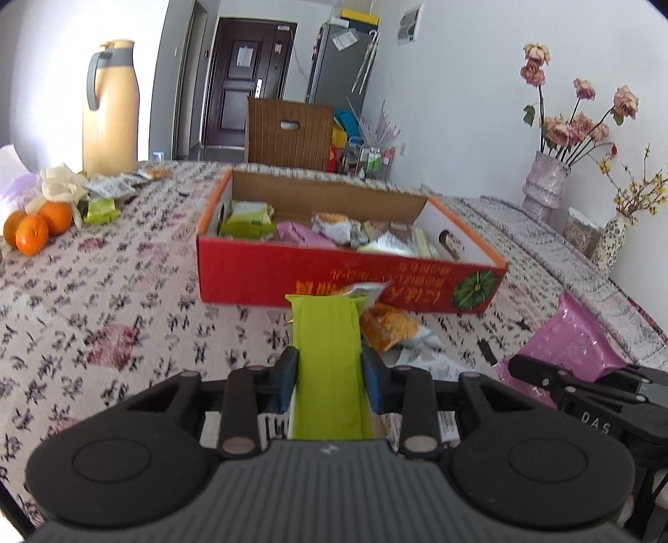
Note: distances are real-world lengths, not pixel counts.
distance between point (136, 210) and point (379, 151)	1890 mm
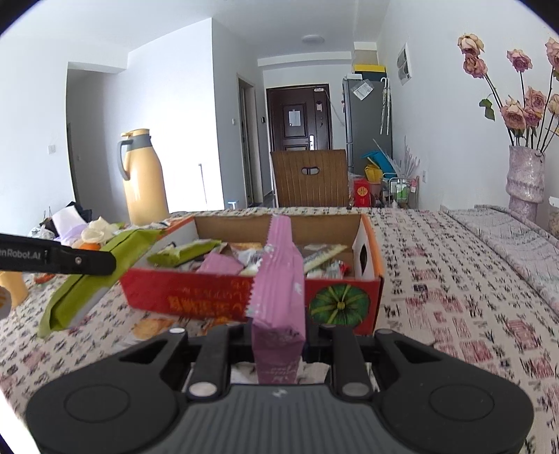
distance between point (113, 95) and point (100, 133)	601 mm
